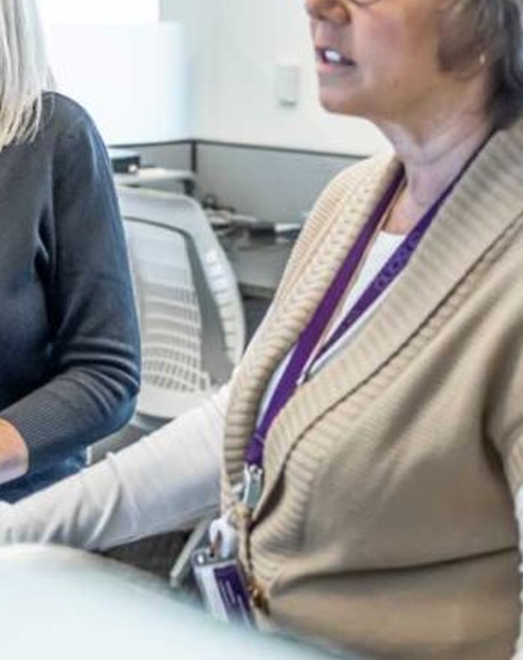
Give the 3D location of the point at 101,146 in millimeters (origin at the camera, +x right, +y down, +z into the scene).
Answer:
(-159, -182, 1746)

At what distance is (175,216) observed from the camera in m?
3.56

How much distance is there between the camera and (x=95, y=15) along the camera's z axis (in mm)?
6116

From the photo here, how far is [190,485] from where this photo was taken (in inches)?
53.0

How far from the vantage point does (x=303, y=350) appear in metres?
1.25

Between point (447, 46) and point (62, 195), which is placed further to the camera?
point (62, 195)

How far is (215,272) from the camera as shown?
140 inches

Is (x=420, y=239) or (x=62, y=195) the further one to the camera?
(x=62, y=195)

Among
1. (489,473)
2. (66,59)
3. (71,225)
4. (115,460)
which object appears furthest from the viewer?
(66,59)

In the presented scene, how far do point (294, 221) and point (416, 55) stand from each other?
10.6 feet

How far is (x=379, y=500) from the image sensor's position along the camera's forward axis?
115 centimetres

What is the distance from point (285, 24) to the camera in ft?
14.9

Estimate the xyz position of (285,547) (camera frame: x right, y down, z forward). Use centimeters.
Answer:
(2, 15, 120)

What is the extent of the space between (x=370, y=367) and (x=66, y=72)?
347 cm

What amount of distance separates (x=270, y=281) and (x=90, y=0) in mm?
2331

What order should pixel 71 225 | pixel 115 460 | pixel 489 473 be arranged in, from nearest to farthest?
pixel 489 473, pixel 115 460, pixel 71 225

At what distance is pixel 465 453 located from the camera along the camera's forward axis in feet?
3.66

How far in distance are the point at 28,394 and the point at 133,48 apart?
3107mm

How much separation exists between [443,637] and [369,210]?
34 centimetres

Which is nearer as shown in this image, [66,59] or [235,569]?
[235,569]

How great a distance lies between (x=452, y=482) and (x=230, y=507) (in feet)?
0.67

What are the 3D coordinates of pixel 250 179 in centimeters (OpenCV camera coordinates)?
(-3, -40, 462)

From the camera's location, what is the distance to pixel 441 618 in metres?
1.14
